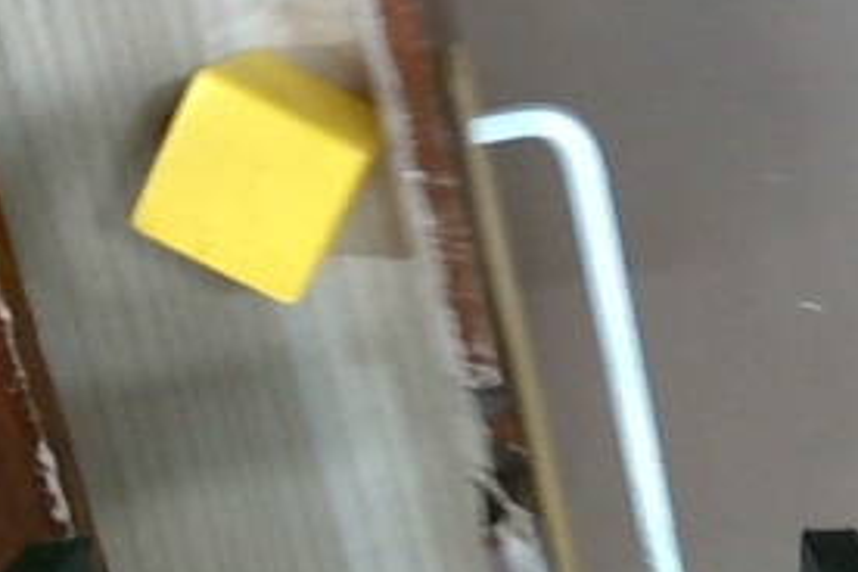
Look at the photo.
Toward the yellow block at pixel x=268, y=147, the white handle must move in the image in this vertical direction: up.
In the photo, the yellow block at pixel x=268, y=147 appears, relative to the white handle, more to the left.
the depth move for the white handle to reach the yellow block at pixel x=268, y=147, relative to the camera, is closer
